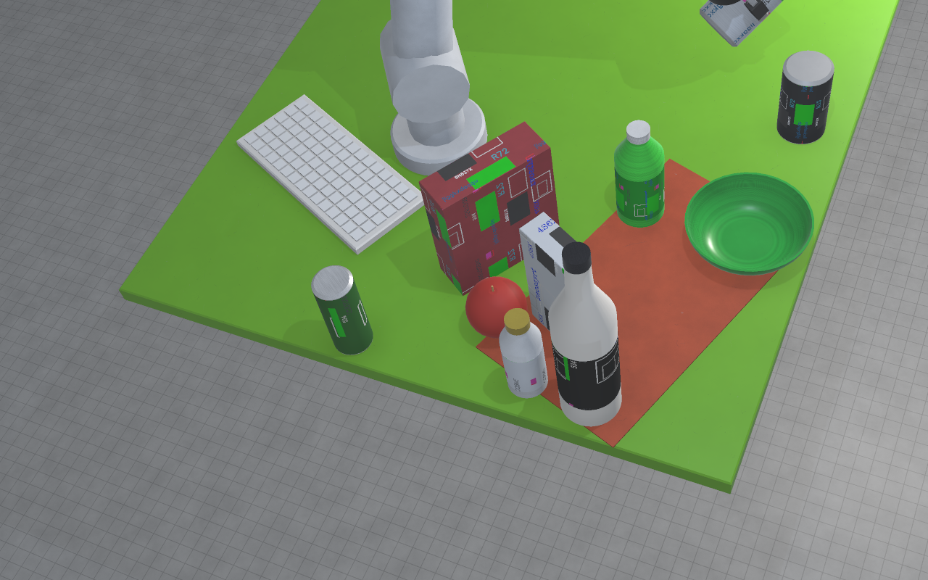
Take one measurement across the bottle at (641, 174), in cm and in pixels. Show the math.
Physical span ≈ 6.2 cm
Opposite edges: (615, 174), (663, 174)
Apparent span = 663 − 615 = 48 px
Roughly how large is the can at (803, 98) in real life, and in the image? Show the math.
Physical span ≈ 13.1 cm
Opposite edges: (797, 144), (811, 50)
Apparent span = √((811 − 797)² + (144 − 50)²) = 95 px
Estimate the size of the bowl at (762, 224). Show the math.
Physical span ≈ 16.4 cm
Opposite edges: (684, 224), (813, 224)
Apparent span = 813 − 684 = 129 px
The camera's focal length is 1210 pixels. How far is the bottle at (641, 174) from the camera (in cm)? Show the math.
Distance from the camera = focal length × physical span ÷ apparent span = 1210 × 6.2 ÷ 48 = 156.3 cm
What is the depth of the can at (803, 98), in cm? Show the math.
Distance from the camera = focal length × physical span ÷ apparent span = 1210 × 13.1 ÷ 95 = 166.9 cm
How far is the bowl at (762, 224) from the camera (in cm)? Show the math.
Distance from the camera = focal length × physical span ÷ apparent span = 1210 × 16.4 ÷ 129 = 153.8 cm
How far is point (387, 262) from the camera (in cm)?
166.2
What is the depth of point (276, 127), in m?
1.818
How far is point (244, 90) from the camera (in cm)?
325.1
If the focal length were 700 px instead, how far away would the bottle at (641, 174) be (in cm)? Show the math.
Distance from the camera = focal length × physical span ÷ apparent span = 700 × 6.2 ÷ 48 = 90.4 cm
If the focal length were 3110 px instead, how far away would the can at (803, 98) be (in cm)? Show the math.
Distance from the camera = focal length × physical span ÷ apparent span = 3110 × 13.1 ÷ 95 = 428.9 cm
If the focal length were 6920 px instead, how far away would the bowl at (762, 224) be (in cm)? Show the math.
Distance from the camera = focal length × physical span ÷ apparent span = 6920 × 16.4 ÷ 129 = 879.8 cm
